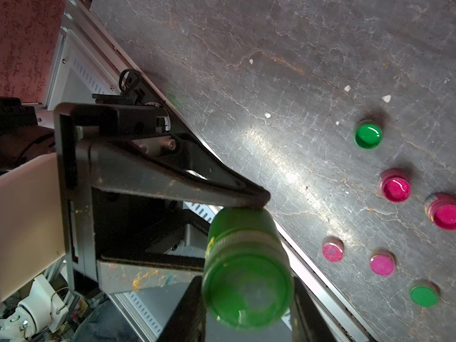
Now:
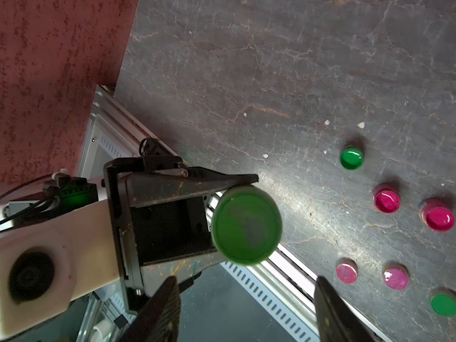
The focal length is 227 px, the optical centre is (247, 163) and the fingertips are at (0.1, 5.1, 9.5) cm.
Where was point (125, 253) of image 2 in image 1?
[76, 233]
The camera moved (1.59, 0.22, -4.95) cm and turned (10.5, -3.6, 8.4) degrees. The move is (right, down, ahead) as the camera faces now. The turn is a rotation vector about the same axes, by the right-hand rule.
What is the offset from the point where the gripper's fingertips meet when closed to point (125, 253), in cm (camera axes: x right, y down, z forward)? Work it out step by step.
Same point in image 1: (76, 233)
Lens distortion: small
With the camera's turn undone = (76, 233) rotated by (-10.5, 3.6, -8.4) degrees = (99, 303)
Disparity in y = 303 - 253 = 50 px
Pixels from centre = 303 - 163 = 140 px
Depth = (focal length · move down - pixels from centre · move ahead) / disparity = (227 · 0.22 - 140 · (-4.95)) / 50 = (49.94 - (-693)) / 50 = 742.94 / 50 = 14.9 cm
Right of the camera ≈ -8.1 cm
Down from the camera ≈ 5.6 cm
Offset = (right, down, depth) - fingertips = (-8.1, 5.6, 14.9) - (0.1, 5.1, 9.5) = (-8.2, 0.5, 5.4) cm
If I closed now, would that point be between the fingertips? no
